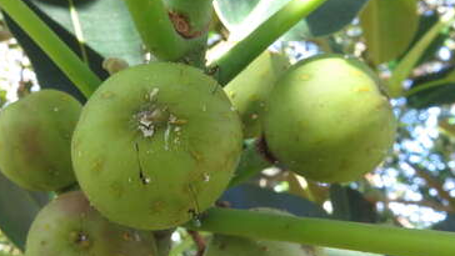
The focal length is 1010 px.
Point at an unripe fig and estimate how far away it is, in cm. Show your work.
Position in the image: (156, 145)
Edges: (93, 202), (219, 86)
Size in the image = √((219 - 93)² + (202 - 86)²) = 171 px
Physical size ≈ 2.2 cm
Depth = focal length × physical size / size in the image = 1010 × 2.2 / 171 = 13.0 cm
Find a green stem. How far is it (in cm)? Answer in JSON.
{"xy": [15, 9], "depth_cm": 15.5}
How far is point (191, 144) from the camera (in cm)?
13.0
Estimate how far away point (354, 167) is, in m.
0.151
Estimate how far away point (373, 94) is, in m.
0.151
